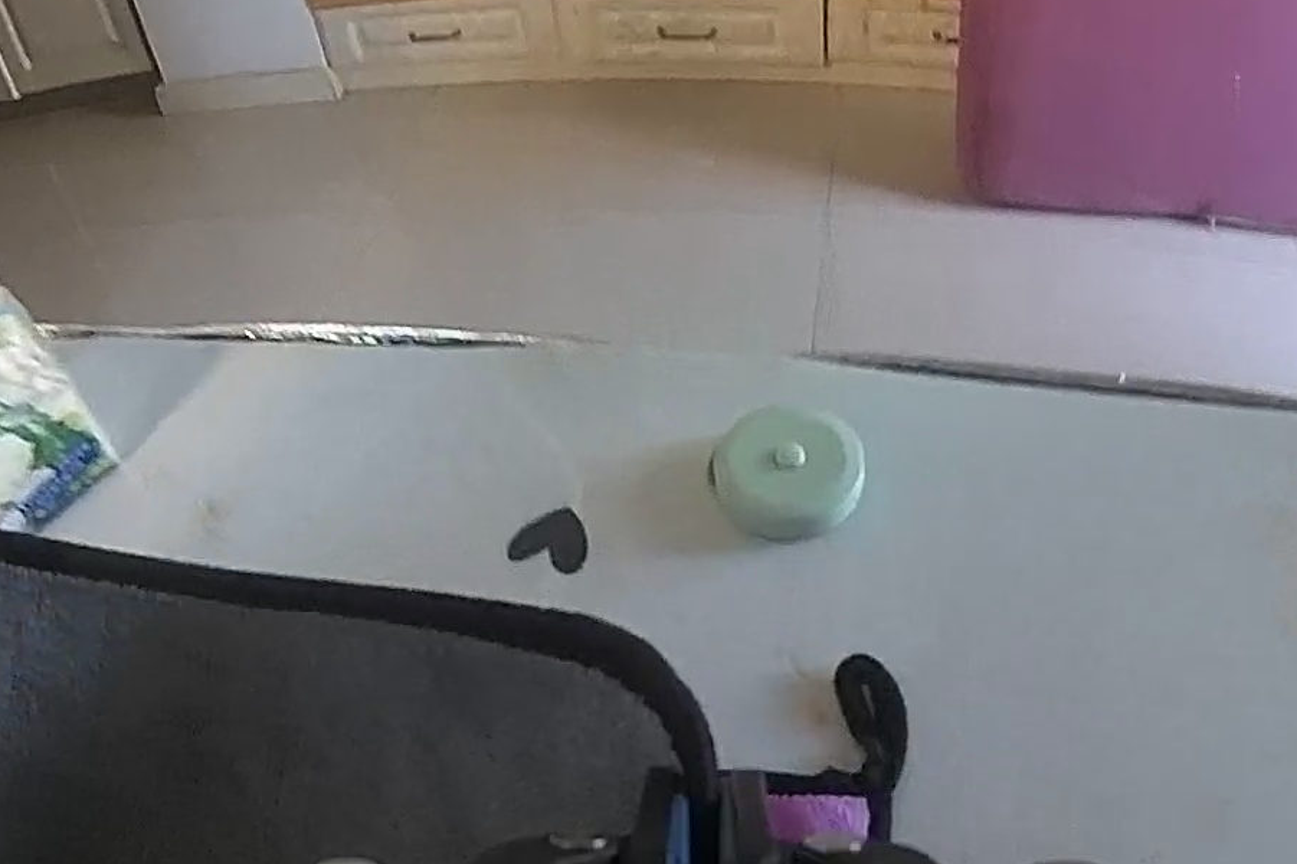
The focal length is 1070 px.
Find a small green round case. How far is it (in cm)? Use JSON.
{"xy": [786, 474], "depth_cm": 35.0}
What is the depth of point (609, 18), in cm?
175.8
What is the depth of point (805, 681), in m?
0.318
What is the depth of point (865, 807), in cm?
28.7
